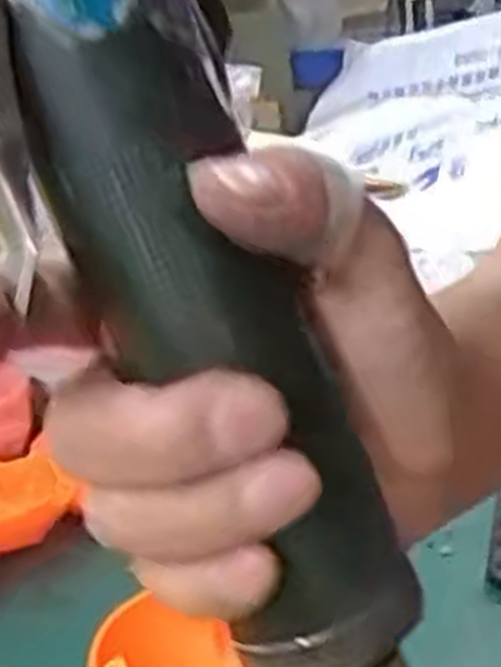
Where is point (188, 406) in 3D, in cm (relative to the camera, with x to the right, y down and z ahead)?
(-1.1, 1.4, 19.7)

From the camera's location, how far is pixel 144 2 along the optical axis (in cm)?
20.3

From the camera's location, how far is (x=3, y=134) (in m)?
0.198

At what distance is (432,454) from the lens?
0.239 m

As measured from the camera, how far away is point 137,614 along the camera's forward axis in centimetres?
44.9

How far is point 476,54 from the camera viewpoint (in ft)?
5.165

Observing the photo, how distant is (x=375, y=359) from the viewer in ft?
0.749

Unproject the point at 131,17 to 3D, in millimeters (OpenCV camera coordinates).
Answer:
(-21, -57, 200)

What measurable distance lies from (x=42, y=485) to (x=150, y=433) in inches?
17.58

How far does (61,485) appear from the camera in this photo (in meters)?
0.625

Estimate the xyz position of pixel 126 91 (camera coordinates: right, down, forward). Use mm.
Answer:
(-22, -44, 202)

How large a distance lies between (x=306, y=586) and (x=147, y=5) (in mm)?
114

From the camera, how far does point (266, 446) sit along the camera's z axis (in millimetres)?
198

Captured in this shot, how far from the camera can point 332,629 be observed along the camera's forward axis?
0.210 metres
